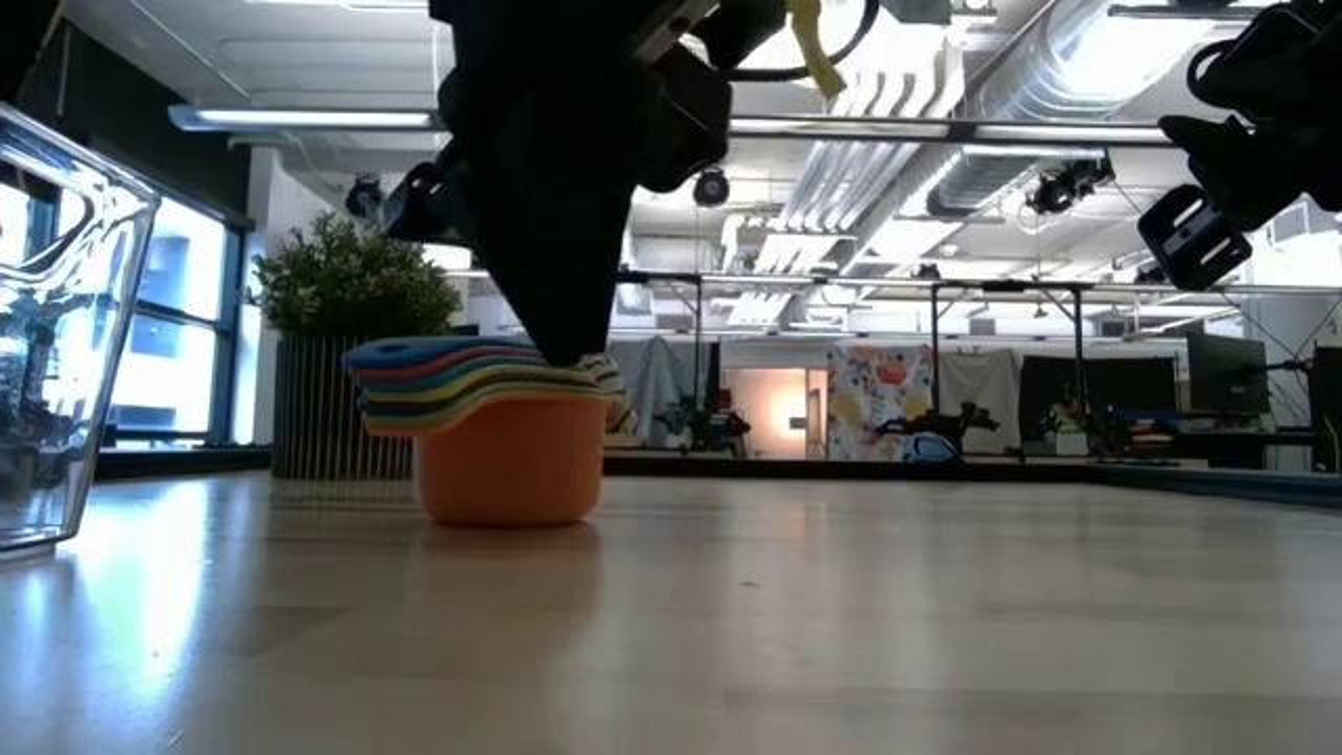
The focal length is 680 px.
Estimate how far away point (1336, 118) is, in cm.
29.0
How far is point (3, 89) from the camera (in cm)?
36.8
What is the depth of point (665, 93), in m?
0.257
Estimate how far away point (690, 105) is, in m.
0.263
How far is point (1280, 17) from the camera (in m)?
0.349
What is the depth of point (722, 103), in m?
0.275
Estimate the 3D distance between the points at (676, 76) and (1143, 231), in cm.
31.4
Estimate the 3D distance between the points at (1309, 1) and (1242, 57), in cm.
3.3
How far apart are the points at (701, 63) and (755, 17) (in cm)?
3.1
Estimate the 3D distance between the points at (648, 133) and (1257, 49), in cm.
35.8
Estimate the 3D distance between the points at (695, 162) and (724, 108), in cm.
2.7
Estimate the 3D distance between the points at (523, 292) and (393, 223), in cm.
8.8
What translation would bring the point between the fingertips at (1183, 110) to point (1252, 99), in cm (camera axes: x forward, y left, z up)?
-1.5, -1.8, -0.1
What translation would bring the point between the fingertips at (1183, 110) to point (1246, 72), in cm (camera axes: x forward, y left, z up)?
-0.8, -2.1, 1.3
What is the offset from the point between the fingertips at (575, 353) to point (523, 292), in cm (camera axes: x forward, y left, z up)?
0.1, 1.8, 2.1
